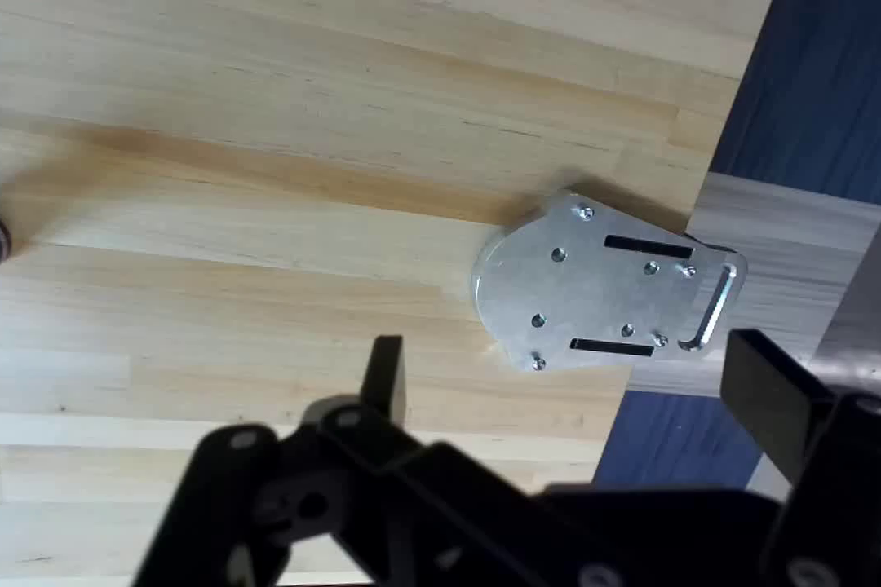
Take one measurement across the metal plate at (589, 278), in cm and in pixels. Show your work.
Physical size ~ 16.5 cm
Edge pixels: (574, 366), (630, 216)
Size in pixels = sqrt((630 - 574)**2 + (366 - 216)**2) = 160 px
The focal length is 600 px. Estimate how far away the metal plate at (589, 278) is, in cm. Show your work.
Depth = focal length * physical size / size in pixels = 600 * 16.5 / 160 = 61.9 cm
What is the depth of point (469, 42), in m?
0.485
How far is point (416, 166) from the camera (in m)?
0.520
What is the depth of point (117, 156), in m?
0.466
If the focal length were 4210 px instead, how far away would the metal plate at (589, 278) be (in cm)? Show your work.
Depth = focal length * physical size / size in pixels = 4210 * 16.5 / 160 = 434.2 cm
